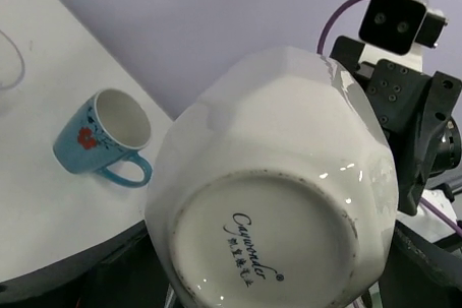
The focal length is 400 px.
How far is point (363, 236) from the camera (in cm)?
10.4
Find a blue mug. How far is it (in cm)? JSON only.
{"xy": [106, 133], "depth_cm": 44.1}
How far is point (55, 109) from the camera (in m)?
0.519
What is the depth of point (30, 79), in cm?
50.6
